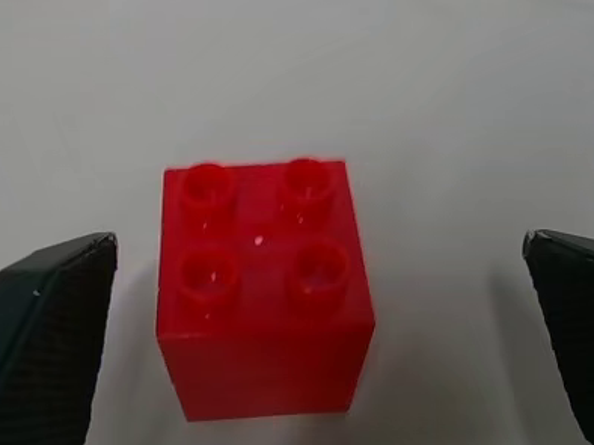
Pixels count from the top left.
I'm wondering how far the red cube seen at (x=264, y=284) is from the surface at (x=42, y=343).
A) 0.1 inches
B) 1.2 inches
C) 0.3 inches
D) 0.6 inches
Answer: B)
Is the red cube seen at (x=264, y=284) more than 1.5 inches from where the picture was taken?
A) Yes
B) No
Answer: A)
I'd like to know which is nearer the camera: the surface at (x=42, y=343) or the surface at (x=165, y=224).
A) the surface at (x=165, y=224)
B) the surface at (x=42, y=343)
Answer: B)
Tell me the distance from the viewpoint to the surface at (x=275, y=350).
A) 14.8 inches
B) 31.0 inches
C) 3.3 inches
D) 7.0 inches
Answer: C)
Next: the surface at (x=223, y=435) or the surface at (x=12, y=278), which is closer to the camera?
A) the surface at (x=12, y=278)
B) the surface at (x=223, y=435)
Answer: A)
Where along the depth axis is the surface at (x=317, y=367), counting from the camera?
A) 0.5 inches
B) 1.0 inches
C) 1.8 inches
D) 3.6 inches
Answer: D)
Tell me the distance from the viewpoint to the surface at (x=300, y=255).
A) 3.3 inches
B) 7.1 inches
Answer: A)
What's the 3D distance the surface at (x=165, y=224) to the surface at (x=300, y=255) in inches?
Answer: 0.9 inches
